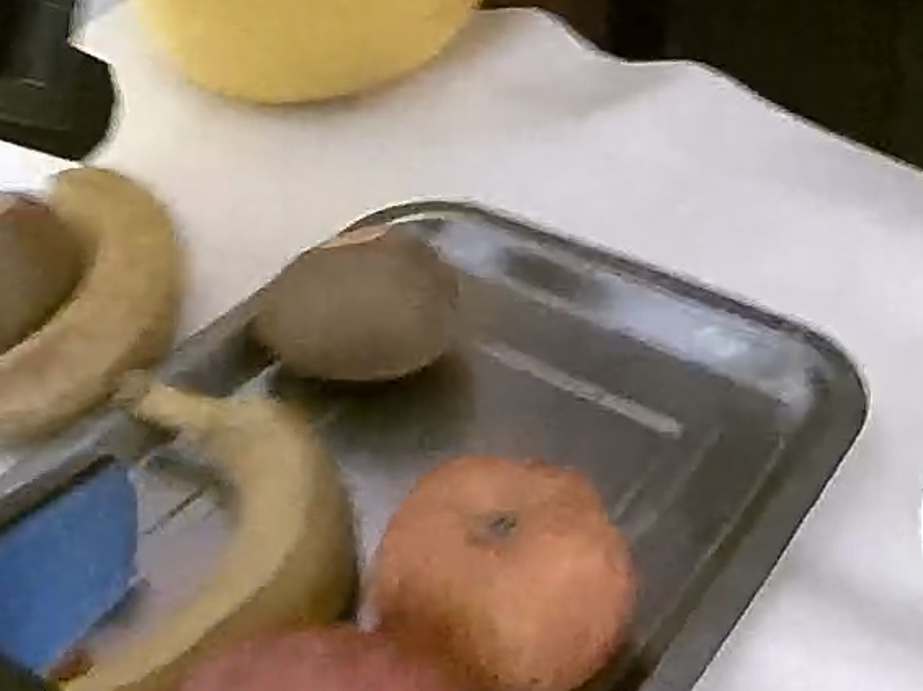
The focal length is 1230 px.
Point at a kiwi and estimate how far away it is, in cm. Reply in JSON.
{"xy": [355, 307], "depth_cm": 37.9}
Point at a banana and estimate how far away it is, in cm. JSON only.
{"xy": [273, 517], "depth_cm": 31.7}
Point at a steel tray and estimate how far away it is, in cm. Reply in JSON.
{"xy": [731, 386], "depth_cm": 39.9}
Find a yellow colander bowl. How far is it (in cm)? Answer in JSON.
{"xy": [306, 10], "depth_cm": 47.7}
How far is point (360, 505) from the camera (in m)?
0.36
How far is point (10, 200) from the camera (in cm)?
40.2
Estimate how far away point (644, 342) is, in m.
0.42
